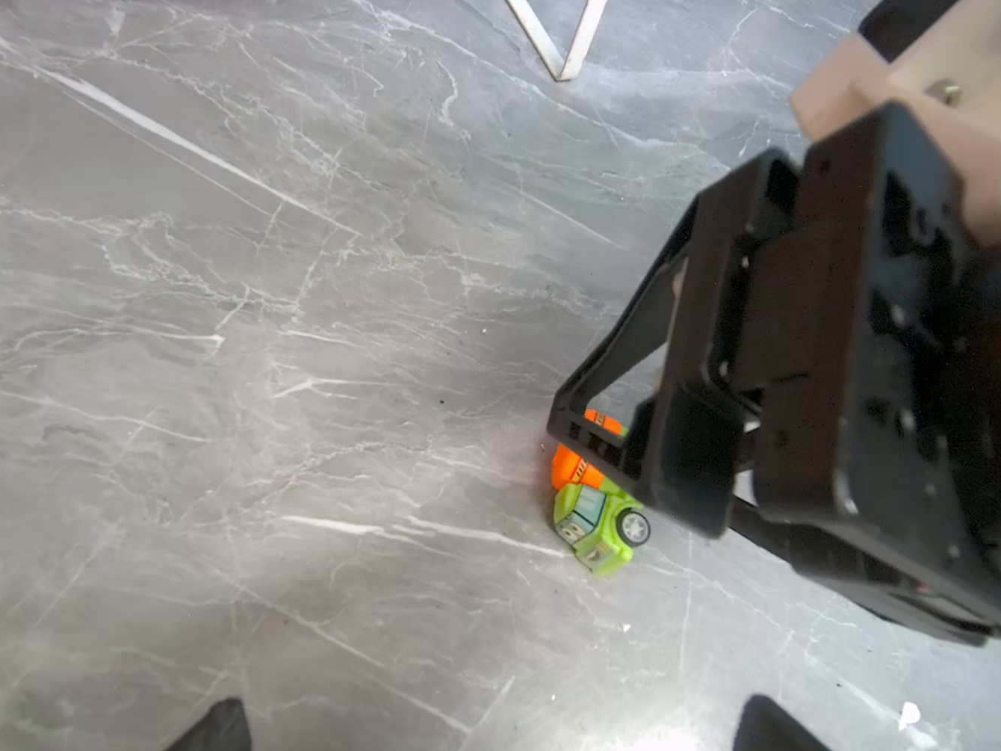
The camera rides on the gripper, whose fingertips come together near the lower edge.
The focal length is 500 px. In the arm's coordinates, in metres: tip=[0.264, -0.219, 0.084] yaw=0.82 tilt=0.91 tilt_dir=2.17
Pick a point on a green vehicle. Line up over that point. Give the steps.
Green vehicle: at (602, 524)
Spot straight below the gripper: (430, 708)
Offset right in the image ~ 0.051 m
Offset up in the image ~ 0.051 m
Image right, in the arm's axes = (cos(yaw), sin(yaw)) = (cos(0.82), sin(0.82)) = (0.682, 0.731)
Image up, in the arm's axes = (-sin(yaw), cos(yaw)) = (-0.731, 0.682)
Move = offset right * image right + offset up * image up = 0.051 * (0.682, 0.731) + 0.051 * (-0.731, 0.682) = (-0.002, 0.072) m
Target = tip + move = (0.264, -0.219) + (-0.002, 0.072) = (0.262, -0.147) m
Length of the move = sqrt((-0.002)**2 + 0.072**2) = 0.072 m
Lined up before moving (within 0.02 m)? 0.072 >= 0.02, so no
